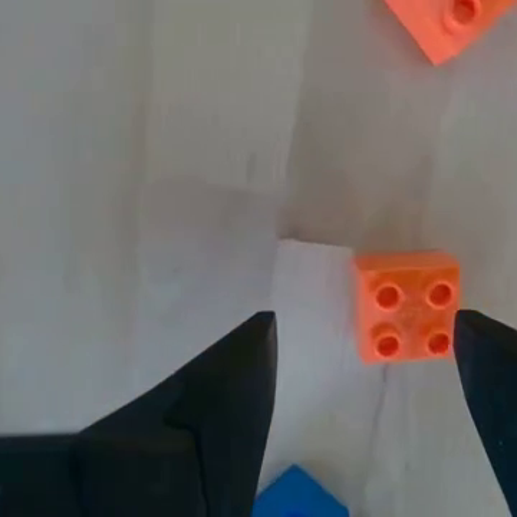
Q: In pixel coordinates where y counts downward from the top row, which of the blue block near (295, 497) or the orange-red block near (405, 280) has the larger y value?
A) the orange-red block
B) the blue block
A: B
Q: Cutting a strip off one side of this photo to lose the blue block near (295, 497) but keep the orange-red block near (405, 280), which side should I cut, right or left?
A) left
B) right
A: A
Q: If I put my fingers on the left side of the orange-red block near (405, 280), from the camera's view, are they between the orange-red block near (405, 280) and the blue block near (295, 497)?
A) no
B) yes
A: B
